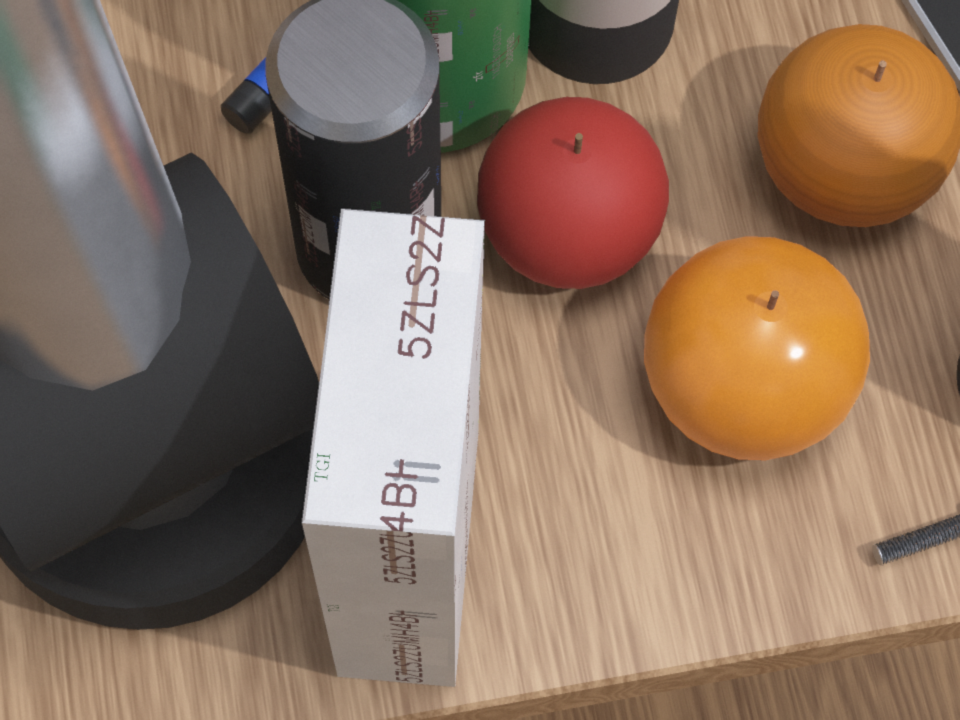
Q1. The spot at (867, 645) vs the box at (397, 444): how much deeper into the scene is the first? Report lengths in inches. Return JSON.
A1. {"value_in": 6.6}

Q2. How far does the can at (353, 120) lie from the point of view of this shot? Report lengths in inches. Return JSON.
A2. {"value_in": 24.0}

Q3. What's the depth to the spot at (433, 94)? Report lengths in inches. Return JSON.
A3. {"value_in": 24.4}

